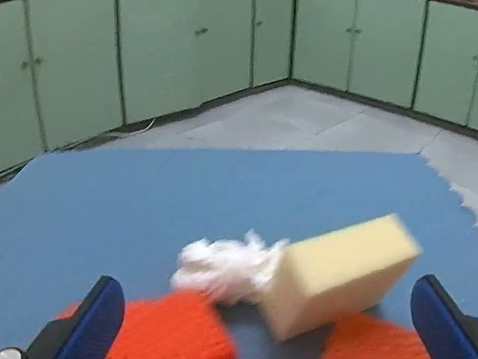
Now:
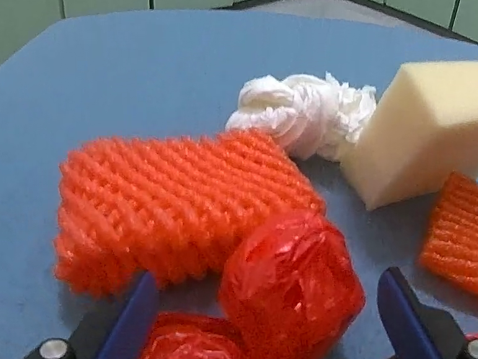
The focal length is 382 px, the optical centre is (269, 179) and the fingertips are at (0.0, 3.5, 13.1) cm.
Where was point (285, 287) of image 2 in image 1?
out of view
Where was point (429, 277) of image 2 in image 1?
out of view
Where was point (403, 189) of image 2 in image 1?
[303, 327]
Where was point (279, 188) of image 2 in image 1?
[202, 340]
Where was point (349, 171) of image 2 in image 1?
[263, 314]
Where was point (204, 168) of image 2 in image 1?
[150, 326]
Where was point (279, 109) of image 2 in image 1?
[207, 272]
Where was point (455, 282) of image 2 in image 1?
out of view
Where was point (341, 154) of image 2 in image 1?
[258, 301]
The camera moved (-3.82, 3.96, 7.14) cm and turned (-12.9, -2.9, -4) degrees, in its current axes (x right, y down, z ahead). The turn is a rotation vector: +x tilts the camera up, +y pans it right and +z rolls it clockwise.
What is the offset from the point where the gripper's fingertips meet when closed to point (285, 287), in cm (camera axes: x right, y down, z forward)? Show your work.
In image 1: out of view, so can't triangulate
Depth ≈ 9.9 cm
Right of the camera = (x - centre x) * depth / focal length = (285 - 269) * 9.9 / 382 = 0.4 cm
Down from the camera = (y - centre y) * depth / focal length = (287 - 179) * 9.9 / 382 = 2.8 cm
Offset = (right, down, depth) - fingertips = (0.4, 2.8, 9.9) - (0.0, 3.5, 13.1) = (0.4, -0.7, -3.2) cm
Between the fingers? maybe
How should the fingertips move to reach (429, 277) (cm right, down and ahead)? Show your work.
In image 1: out of view, so can't triangulate
Depth ≈ 16.6 cm
Right of the camera ≈ 7.6 cm
Down from the camera ≈ 4.7 cm
Offset = (right, down, depth) - fingertips = (7.6, 4.7, 16.6) - (0.0, 3.5, 13.1) = (7.6, 1.2, 3.5) cm
Between the fingers? no
